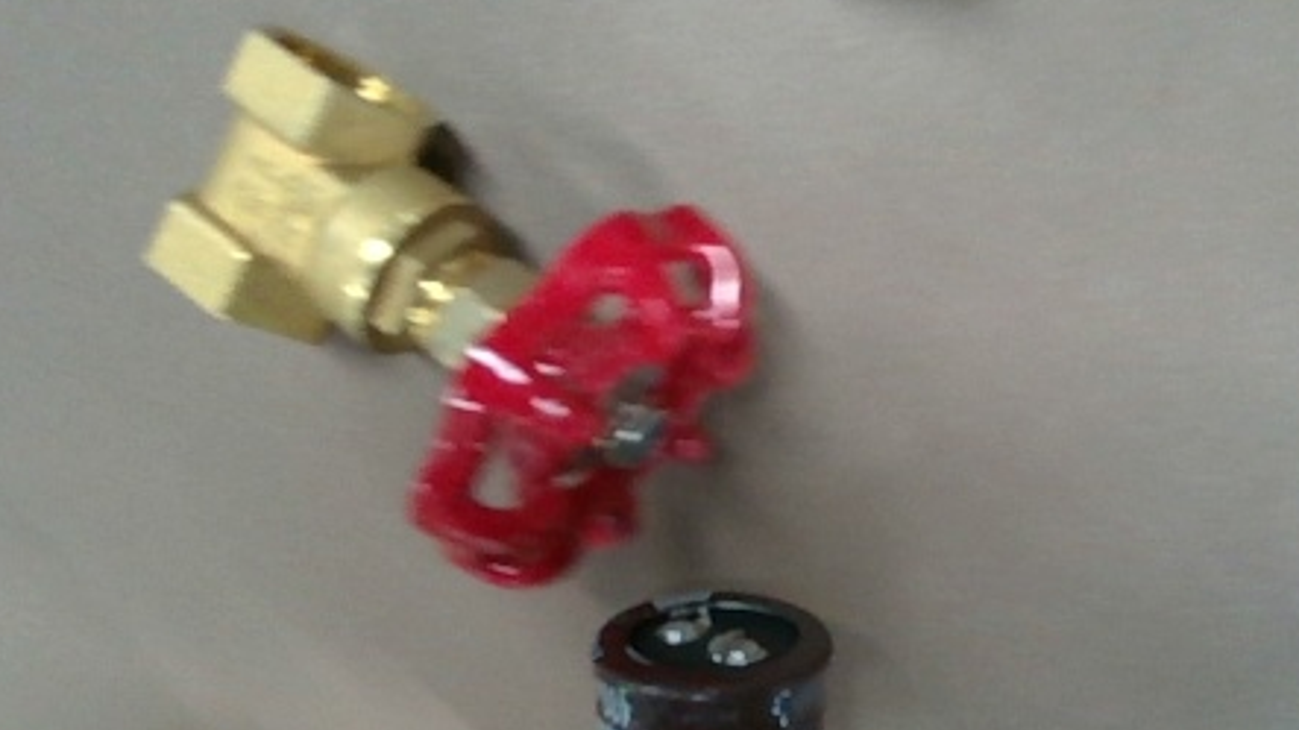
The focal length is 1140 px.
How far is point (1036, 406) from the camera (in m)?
0.161
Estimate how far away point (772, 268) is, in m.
0.160
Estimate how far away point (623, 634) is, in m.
0.144
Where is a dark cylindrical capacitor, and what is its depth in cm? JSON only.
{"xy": [711, 681], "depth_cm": 13.1}
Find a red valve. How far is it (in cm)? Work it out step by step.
Position in the image: (582, 391)
Opposite edges: (447, 549), (734, 251)
Span in the image = √((734 − 447)² + (549 − 251)²) = 414 px
Physical span ≈ 4.8 cm
Depth = focal length × physical span / span in the image = 1140 × 4.8 / 414 = 13.2 cm
